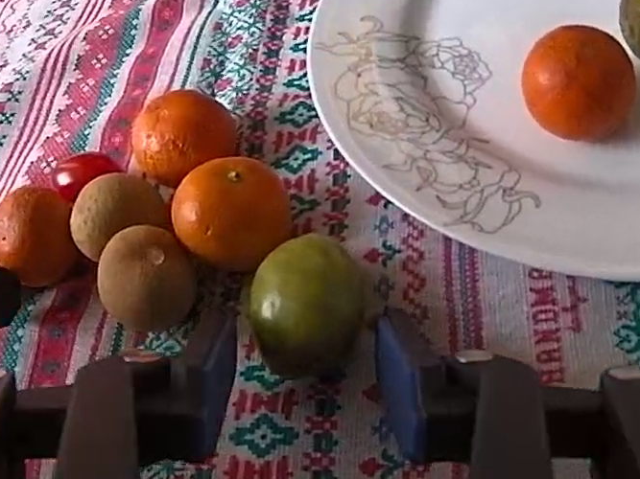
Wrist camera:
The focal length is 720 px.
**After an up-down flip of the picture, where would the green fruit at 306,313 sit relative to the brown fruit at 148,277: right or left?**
right

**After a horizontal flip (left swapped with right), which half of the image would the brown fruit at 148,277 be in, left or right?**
right

